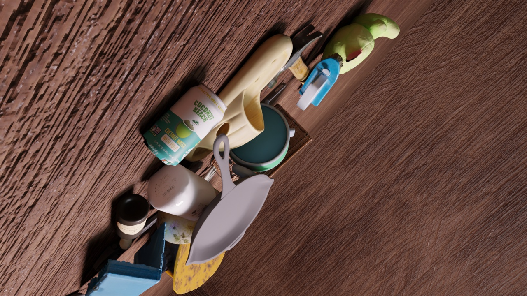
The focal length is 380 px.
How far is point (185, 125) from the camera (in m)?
0.440
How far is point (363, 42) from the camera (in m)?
0.833
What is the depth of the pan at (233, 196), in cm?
61.6
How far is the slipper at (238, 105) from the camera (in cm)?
59.7
